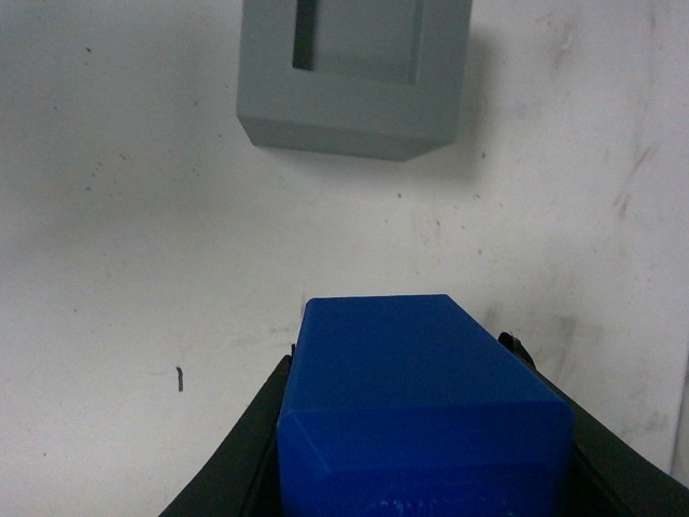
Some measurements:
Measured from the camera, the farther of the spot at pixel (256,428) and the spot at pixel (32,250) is the spot at pixel (32,250).
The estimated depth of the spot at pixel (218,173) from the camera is 241 millimeters.
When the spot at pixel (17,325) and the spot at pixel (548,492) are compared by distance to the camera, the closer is the spot at pixel (548,492).
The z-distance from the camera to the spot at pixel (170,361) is 250 millimeters.
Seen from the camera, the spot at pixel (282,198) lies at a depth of 249 millimeters.
